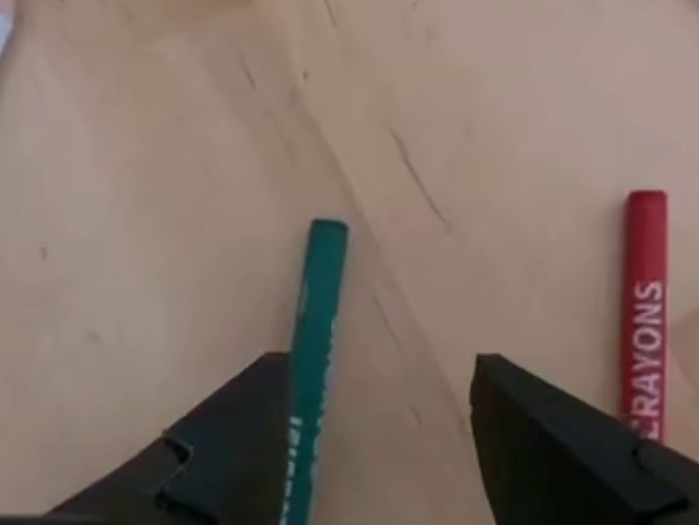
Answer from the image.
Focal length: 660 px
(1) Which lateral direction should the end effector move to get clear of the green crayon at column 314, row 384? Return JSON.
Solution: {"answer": "right"}
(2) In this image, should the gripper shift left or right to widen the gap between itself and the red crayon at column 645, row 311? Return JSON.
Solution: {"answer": "left"}
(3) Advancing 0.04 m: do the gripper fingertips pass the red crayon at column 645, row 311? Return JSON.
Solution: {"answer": true}
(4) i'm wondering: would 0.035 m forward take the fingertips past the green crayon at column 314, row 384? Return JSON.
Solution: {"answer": true}
